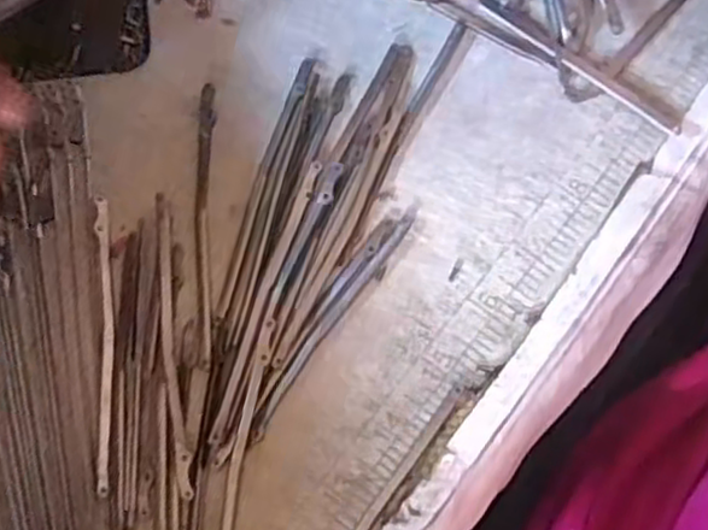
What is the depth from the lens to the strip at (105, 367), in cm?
26.0
